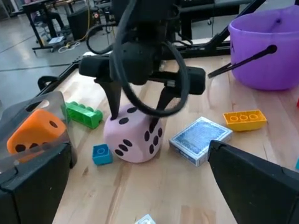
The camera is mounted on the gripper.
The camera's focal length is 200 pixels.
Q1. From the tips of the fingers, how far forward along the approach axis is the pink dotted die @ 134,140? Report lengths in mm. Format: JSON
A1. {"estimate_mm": 183}

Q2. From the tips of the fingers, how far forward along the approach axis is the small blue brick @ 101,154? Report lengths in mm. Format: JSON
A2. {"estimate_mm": 222}

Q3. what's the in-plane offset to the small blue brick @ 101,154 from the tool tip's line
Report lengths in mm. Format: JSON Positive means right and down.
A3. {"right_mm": -50, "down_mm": 139}

